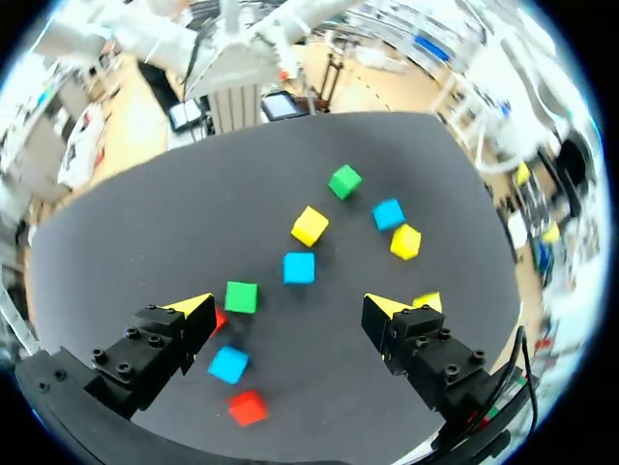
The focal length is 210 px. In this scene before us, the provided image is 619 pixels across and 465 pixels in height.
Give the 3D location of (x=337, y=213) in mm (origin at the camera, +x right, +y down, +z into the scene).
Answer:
(56, -16, 277)

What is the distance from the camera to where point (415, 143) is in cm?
37.0

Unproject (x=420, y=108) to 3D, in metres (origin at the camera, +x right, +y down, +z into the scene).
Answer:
(1.519, -1.437, 1.855)

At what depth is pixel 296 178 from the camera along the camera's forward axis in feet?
0.943

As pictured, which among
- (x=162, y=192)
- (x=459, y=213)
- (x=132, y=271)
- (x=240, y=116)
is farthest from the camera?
(x=240, y=116)

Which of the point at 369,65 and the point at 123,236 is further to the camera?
the point at 369,65

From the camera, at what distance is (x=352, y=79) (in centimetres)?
181.6

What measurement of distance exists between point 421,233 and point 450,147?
1.060ft

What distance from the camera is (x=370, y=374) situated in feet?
0.667

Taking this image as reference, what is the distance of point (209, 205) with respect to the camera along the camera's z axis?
254mm

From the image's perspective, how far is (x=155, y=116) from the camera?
120.7 cm

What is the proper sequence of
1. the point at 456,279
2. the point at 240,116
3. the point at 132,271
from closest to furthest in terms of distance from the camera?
the point at 132,271, the point at 456,279, the point at 240,116

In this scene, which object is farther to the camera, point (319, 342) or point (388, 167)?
point (388, 167)

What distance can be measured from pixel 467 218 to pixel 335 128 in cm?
33.8

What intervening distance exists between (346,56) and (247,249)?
3172 mm

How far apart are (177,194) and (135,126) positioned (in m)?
1.675

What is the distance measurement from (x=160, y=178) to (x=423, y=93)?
10.876 ft

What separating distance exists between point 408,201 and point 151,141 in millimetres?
1585

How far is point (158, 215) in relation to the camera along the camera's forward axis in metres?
0.236

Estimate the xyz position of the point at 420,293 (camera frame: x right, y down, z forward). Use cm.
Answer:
(18.6, 10.1, 25.3)

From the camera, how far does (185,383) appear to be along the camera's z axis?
0.166 m

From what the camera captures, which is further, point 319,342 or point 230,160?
point 230,160

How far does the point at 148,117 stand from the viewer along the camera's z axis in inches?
47.21
